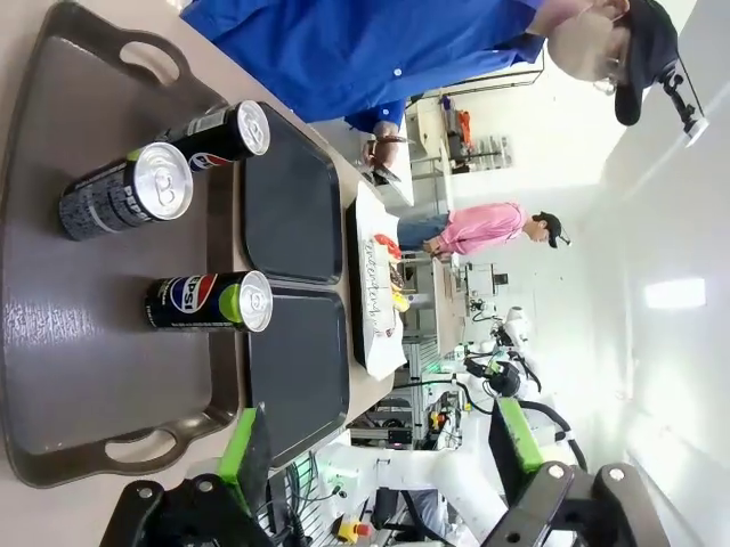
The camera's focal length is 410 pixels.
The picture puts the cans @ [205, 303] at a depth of 0.32 meters.
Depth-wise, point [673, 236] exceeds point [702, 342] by 0.33 meters.
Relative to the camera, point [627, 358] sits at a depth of 3.06 meters.
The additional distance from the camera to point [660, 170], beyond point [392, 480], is 1.32 meters.
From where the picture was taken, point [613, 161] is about 3.10 meters away.
